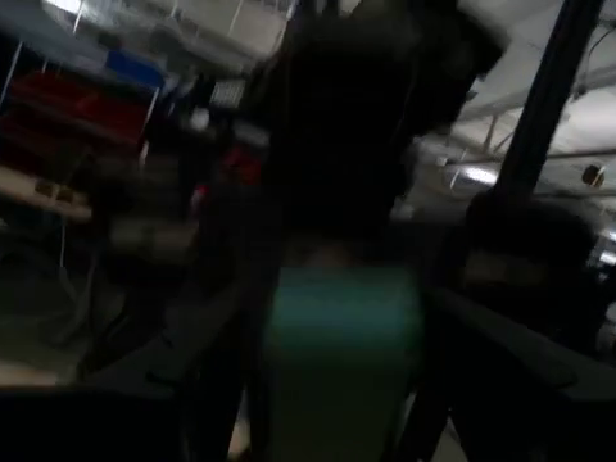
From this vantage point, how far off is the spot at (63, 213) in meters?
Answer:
Roughly 2.07 m.
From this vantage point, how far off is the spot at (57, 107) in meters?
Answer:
Roughly 3.12 m.
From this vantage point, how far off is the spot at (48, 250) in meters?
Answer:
Roughly 3.29 m.
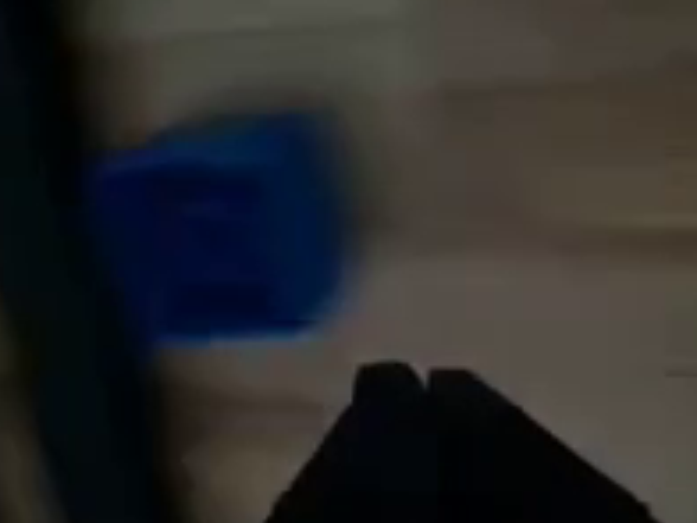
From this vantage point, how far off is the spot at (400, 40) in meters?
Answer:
Roughly 0.18 m.
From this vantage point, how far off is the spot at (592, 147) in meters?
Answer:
Roughly 0.17 m.
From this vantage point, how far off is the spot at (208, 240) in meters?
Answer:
Roughly 0.18 m.
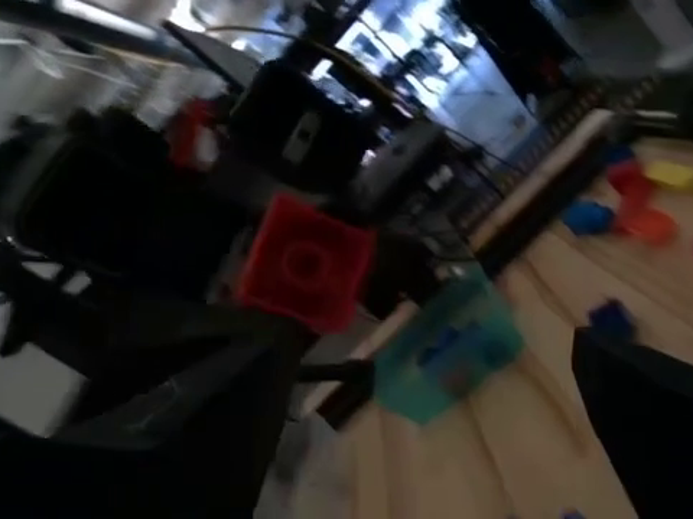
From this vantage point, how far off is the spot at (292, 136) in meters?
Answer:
Roughly 0.22 m.
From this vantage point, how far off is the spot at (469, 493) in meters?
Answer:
Roughly 0.42 m.
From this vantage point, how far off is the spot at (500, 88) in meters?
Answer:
Roughly 3.79 m.
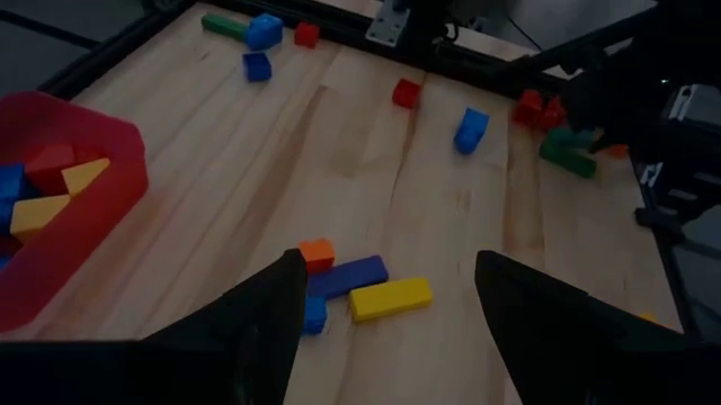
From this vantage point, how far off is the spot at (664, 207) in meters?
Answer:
Roughly 0.64 m.
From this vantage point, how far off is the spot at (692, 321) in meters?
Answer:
Roughly 0.39 m.
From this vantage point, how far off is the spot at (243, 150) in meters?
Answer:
Roughly 0.42 m.
